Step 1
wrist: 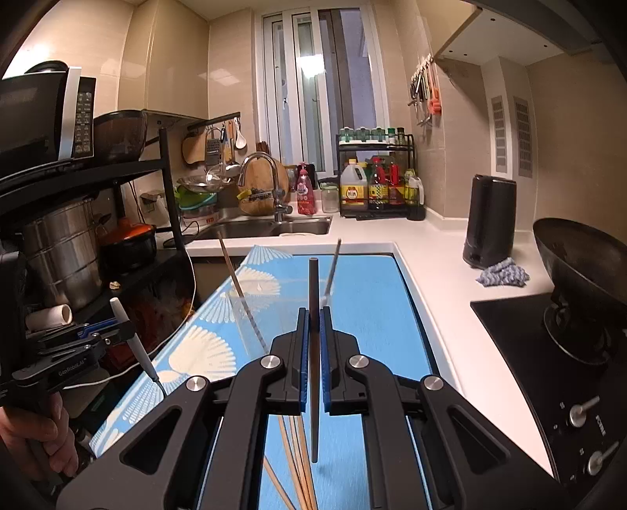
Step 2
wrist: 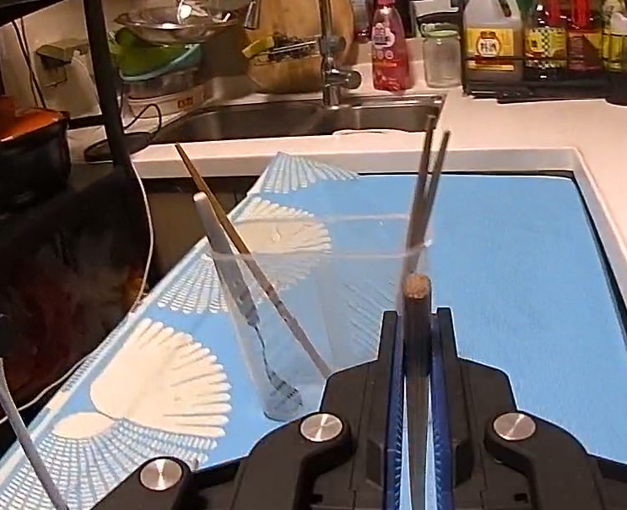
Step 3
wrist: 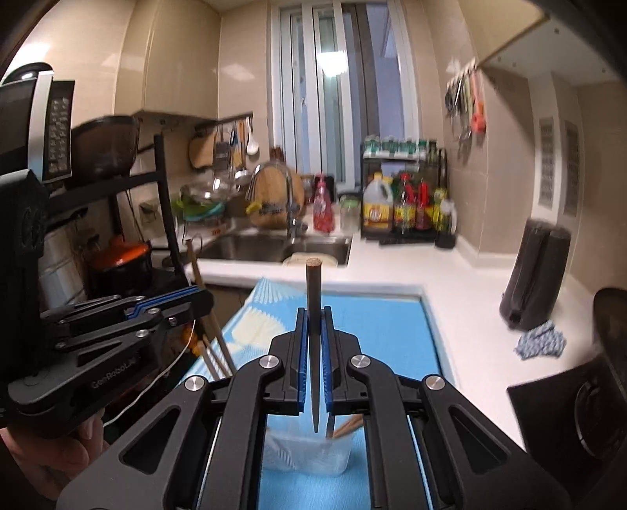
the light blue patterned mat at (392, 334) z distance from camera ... 20.7in.
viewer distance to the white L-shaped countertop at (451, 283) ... 24.9in.
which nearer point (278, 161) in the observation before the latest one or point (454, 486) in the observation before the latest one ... Point (454, 486) in the observation before the latest one.
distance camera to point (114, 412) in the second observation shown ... 16.8in.
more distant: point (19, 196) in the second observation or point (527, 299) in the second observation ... Point (19, 196) in the second observation.
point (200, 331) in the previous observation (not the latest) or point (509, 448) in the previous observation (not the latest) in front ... Point (509, 448) in the previous observation (not the latest).
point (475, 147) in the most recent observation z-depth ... 24.5in.
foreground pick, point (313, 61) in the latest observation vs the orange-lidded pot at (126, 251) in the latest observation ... The orange-lidded pot at (126, 251) in the latest observation.
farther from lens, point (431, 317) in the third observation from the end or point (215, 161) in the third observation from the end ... Point (215, 161) in the third observation from the end.
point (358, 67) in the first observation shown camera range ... 43.0in.
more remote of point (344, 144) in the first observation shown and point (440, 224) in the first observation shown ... Point (344, 144) in the first observation shown.
